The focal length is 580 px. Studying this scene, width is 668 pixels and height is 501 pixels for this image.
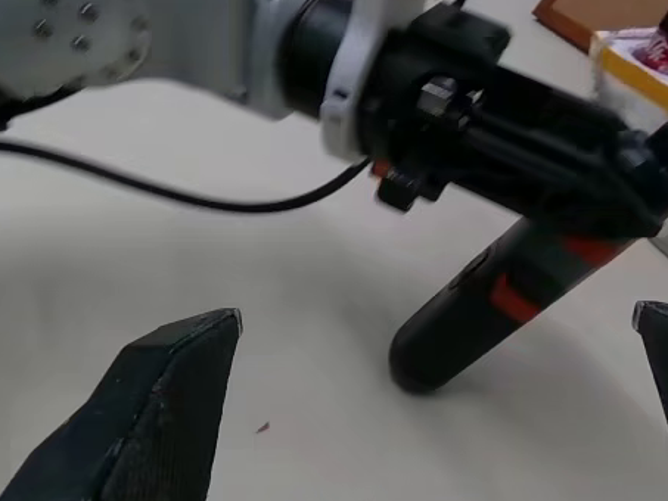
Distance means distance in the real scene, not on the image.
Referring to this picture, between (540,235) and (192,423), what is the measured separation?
152 millimetres

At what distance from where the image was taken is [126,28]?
198 millimetres

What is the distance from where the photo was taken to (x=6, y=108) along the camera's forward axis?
221 millimetres

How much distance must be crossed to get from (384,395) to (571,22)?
53.9cm

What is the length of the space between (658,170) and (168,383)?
0.524 ft

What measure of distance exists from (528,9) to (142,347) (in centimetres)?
74.2

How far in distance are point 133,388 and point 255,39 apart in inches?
6.00

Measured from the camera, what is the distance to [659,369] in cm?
9.0

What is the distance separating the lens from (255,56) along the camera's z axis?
7.83 inches

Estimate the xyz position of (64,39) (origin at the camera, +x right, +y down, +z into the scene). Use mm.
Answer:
(-88, -69, 198)

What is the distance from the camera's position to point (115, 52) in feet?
0.667

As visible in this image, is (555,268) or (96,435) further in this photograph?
(555,268)

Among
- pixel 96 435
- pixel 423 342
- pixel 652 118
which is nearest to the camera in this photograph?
pixel 96 435

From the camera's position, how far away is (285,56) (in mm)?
197

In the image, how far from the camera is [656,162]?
0.171m

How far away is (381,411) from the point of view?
26.6 cm

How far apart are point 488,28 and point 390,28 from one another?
0.133 ft

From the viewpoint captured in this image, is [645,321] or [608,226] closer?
[645,321]

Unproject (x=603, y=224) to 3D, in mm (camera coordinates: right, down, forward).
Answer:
(85, -8, 178)

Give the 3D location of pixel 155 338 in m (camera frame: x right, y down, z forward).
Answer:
(-0.025, 0.013, 0.084)

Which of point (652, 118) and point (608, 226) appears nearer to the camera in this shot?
point (608, 226)

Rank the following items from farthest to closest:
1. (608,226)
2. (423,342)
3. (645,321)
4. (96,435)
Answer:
(423,342) → (608,226) → (645,321) → (96,435)

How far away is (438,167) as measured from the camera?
0.601 ft
